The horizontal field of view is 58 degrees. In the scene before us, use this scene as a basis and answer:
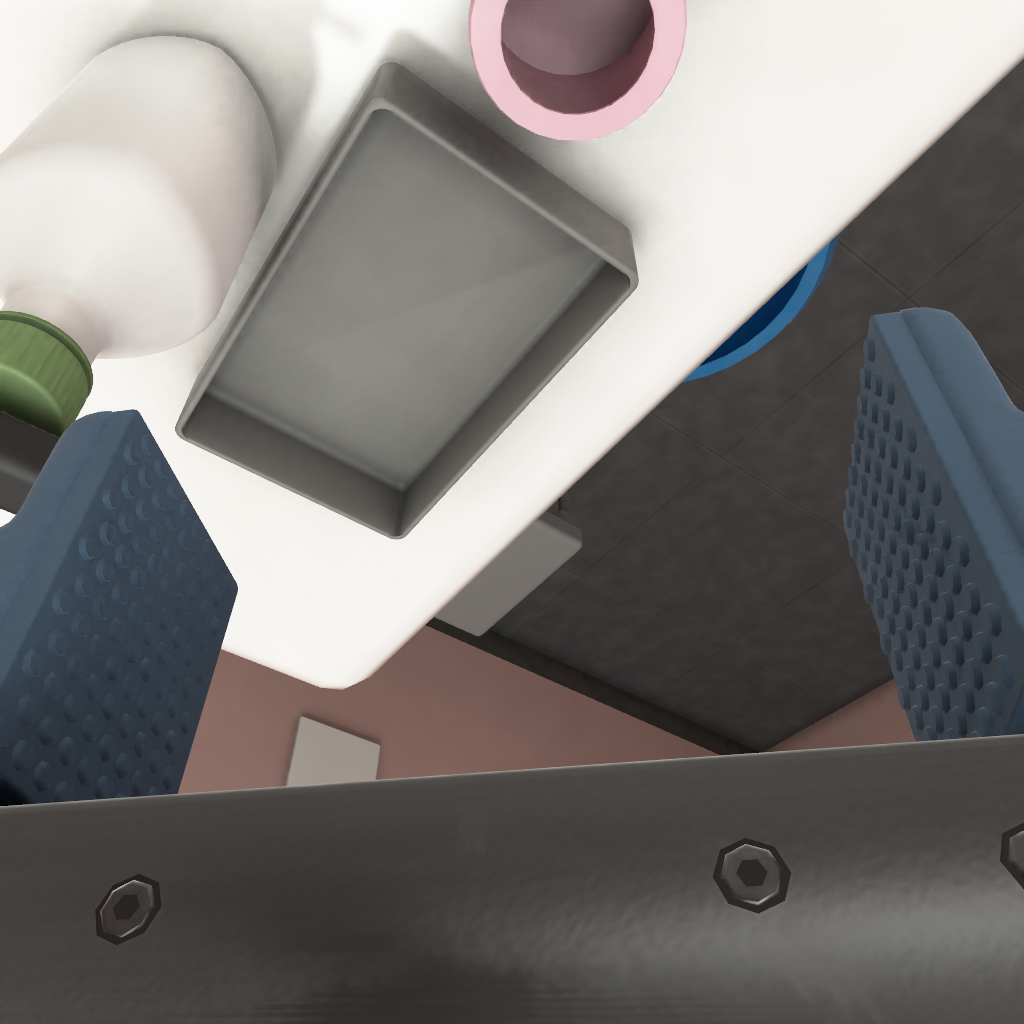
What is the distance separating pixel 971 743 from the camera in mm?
64

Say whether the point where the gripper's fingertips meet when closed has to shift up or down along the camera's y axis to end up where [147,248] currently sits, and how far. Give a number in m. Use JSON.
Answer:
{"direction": "up", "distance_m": 0.063}

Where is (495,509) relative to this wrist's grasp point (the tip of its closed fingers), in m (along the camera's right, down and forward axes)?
(-0.008, 0.005, 0.324)

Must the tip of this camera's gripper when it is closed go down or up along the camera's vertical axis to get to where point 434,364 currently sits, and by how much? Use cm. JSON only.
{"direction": "up", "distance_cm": 5.7}

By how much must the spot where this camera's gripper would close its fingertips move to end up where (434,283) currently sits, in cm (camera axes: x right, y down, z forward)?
(-3.0, -8.4, 23.2)

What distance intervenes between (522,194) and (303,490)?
0.547 ft

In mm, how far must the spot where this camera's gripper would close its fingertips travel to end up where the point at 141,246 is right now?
160

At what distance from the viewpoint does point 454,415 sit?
410 millimetres

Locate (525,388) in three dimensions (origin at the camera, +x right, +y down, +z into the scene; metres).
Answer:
(0.005, -0.049, 0.368)

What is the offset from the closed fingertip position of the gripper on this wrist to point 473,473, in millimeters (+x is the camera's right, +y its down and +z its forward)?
(-18, -12, 307)

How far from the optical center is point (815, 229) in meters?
0.351

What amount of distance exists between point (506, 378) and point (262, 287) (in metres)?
0.109

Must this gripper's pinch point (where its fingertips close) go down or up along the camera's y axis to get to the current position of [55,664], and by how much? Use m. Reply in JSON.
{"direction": "down", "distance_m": 0.023}

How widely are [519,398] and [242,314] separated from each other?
0.361 ft

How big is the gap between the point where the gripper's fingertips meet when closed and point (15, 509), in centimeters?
13.3

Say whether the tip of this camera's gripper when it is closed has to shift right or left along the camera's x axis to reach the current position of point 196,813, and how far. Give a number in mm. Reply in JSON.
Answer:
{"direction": "left", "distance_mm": 23}

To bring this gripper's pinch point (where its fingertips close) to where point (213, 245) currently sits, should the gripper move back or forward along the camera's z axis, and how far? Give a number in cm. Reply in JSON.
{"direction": "forward", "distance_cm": 13.1}

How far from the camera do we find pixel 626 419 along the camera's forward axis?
0.419m

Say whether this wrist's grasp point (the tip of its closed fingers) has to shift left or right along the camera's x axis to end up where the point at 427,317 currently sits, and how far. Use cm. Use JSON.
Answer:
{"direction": "left", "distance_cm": 3.4}

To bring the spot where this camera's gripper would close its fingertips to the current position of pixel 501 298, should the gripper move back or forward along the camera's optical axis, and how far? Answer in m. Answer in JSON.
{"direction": "forward", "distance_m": 0.237}
